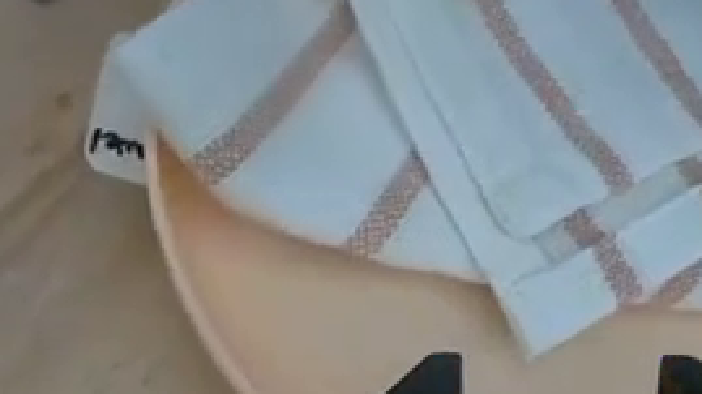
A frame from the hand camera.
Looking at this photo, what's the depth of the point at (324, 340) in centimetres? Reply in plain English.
Approximately 20.3 cm.
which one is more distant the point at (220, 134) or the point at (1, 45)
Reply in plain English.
The farther one is the point at (1, 45).
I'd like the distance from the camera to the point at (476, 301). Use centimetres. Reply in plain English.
Estimated at 21.3 cm.
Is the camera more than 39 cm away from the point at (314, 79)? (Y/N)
N
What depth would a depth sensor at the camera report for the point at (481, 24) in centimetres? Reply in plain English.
Approximately 22.0 cm.
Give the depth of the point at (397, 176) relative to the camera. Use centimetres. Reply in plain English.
Its depth is about 20.3 cm.
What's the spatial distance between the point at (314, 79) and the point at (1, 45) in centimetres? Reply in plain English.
That's roughly 8.8 cm.
